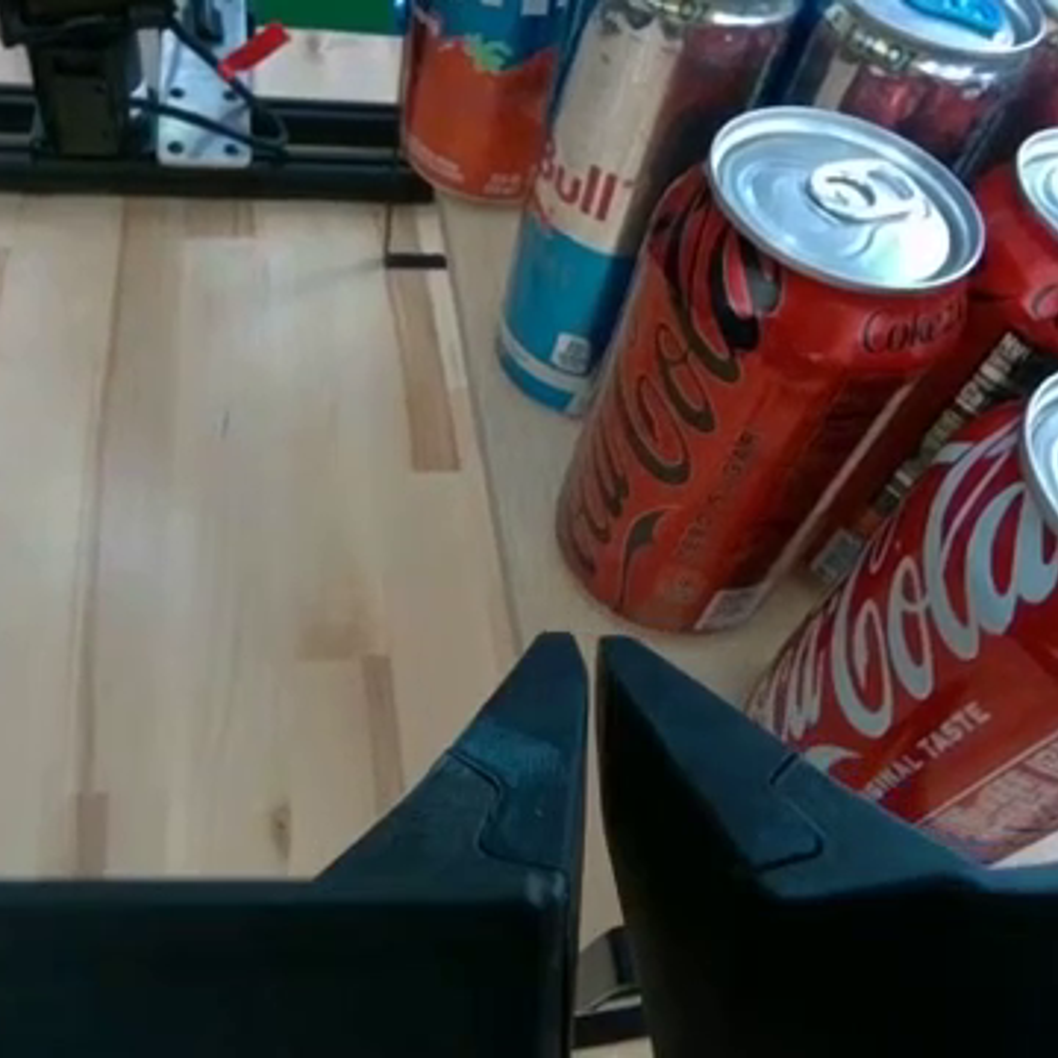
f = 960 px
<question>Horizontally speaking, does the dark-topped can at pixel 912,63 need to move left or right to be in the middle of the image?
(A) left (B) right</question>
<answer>A</answer>
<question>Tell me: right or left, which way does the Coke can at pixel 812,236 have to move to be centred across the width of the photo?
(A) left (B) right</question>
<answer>A</answer>
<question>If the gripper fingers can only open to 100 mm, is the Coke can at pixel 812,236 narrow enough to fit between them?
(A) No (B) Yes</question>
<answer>B</answer>
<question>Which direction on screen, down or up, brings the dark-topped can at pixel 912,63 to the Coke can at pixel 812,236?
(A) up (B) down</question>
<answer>B</answer>
